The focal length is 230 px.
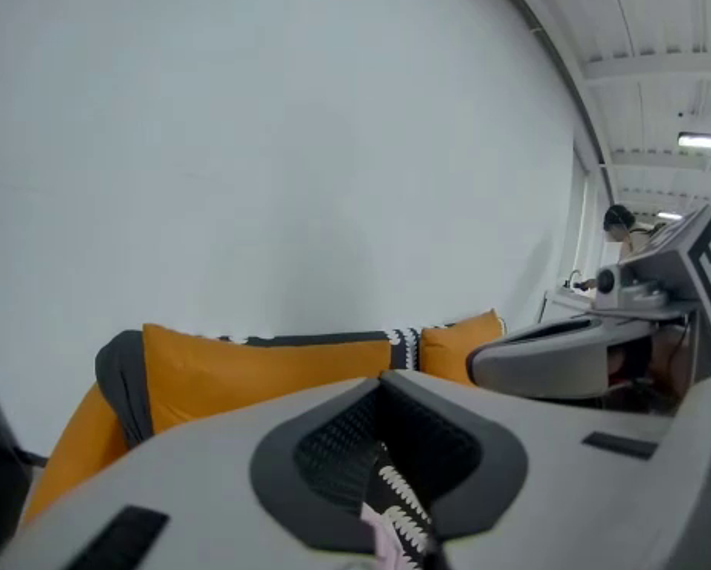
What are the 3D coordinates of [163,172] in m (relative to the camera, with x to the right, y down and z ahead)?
(-0.407, -0.228, 0.372)

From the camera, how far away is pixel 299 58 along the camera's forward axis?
0.43 m

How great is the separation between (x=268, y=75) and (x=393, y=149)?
15.39 inches

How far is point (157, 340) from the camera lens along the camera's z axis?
1.164ft

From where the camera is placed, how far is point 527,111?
2.978ft

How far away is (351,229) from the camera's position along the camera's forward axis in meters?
0.61

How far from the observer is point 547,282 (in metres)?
1.39

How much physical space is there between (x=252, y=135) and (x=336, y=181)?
23.3 centimetres

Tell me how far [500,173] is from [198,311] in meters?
1.24

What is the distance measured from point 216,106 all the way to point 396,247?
60.2 cm

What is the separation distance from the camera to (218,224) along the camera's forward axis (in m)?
0.46

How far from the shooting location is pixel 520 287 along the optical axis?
1.16 m

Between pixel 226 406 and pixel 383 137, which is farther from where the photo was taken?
pixel 383 137

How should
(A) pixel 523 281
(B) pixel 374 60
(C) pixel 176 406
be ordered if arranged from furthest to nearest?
(A) pixel 523 281 > (B) pixel 374 60 > (C) pixel 176 406

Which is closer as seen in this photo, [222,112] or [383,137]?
[222,112]

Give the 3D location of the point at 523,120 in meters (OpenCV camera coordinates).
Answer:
(0.916, -0.883, 0.903)

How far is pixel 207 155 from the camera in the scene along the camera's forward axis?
408mm

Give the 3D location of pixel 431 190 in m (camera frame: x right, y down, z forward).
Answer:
(0.254, -0.313, 0.711)

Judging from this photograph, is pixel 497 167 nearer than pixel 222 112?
No

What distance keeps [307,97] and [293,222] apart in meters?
0.33

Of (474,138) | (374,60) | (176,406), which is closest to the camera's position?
(176,406)

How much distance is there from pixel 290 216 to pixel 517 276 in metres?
1.21

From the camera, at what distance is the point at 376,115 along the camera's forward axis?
1.831 feet
